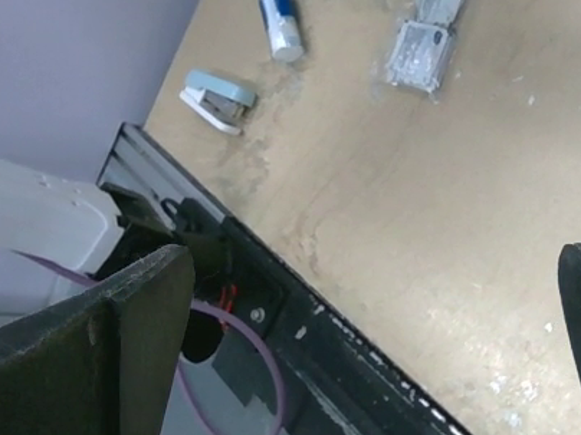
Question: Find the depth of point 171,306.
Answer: about 140 mm

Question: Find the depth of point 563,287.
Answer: about 141 mm

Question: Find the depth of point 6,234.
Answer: about 486 mm

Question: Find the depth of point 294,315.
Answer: about 579 mm

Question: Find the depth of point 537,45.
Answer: about 442 mm

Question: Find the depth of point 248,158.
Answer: about 667 mm

